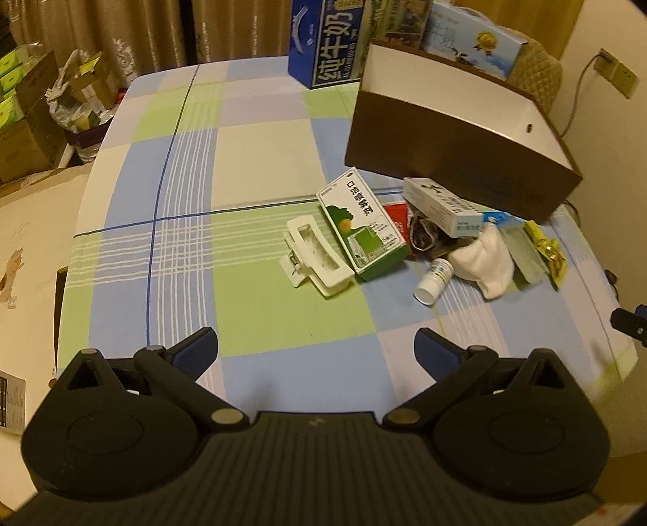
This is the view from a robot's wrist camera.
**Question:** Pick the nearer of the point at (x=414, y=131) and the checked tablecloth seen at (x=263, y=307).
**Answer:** the checked tablecloth seen at (x=263, y=307)

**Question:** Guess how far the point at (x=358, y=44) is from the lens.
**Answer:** about 46.2 centimeters

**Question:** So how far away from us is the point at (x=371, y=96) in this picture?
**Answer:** about 30.3 centimeters

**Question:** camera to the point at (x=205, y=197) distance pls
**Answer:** about 35.1 centimeters

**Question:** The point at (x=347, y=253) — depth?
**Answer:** about 29.8 centimeters

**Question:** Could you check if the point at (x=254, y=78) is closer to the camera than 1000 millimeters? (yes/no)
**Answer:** yes

